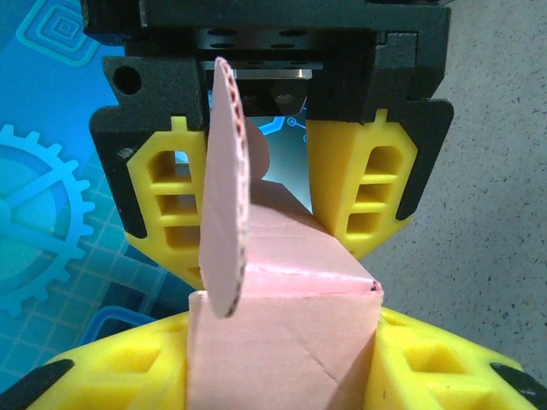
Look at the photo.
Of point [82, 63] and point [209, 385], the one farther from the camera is point [82, 63].
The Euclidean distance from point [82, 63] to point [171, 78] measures fifty-nine centimetres.
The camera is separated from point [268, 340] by six centimetres.
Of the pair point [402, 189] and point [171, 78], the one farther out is point [402, 189].
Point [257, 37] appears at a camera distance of eight centimetres.
